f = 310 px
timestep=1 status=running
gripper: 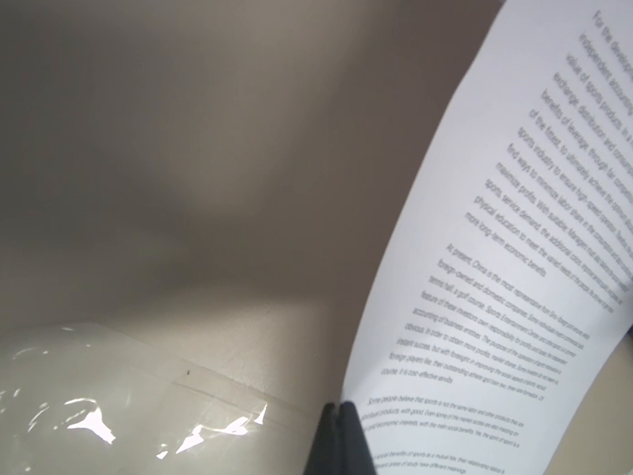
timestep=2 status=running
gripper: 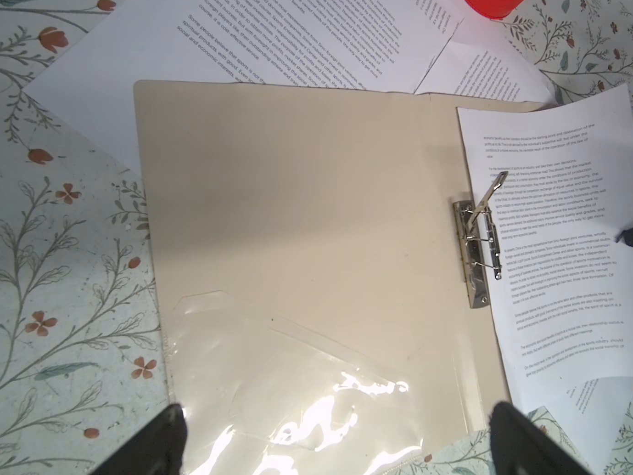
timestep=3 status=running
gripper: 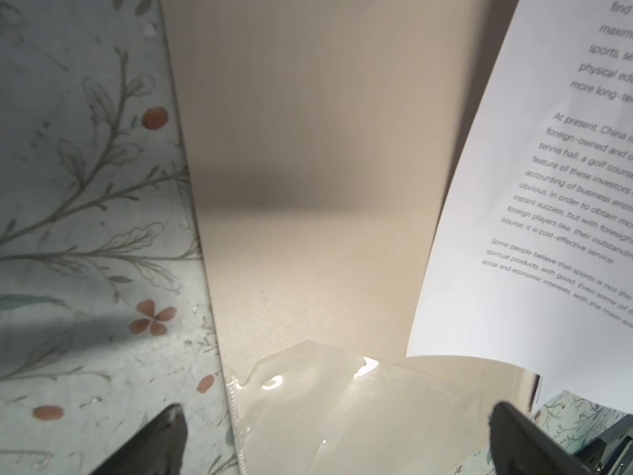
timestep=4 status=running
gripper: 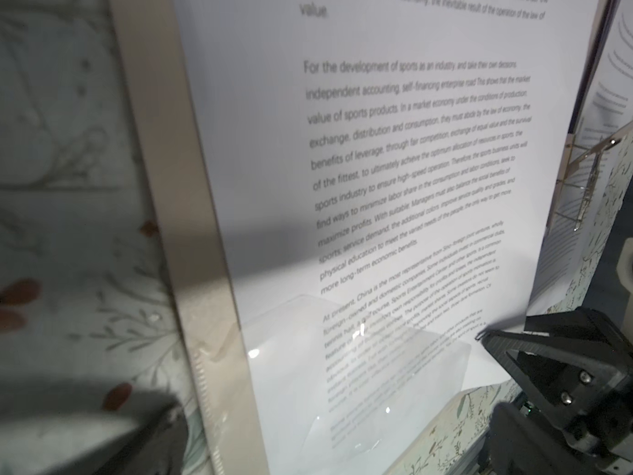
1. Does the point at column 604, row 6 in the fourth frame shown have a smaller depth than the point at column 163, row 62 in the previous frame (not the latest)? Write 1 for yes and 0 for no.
0
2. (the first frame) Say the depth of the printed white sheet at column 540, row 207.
11.6 centimeters
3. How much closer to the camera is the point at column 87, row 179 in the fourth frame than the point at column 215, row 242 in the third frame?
5.0 centimeters
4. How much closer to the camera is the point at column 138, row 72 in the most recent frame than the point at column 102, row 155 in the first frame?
5.9 centimeters
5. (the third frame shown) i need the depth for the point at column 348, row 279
14.8 centimeters
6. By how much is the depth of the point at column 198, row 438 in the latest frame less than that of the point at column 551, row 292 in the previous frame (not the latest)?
6.7 centimeters
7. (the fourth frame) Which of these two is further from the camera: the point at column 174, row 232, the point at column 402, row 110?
The point at column 402, row 110
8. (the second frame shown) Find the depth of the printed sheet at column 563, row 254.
34.3 centimeters
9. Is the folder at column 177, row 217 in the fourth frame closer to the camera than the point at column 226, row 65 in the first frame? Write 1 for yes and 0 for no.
1
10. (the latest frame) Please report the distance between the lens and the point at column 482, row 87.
13.7 centimeters
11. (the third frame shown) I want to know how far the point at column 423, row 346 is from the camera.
18.4 centimeters
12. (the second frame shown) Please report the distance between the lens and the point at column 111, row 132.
22.0 centimeters
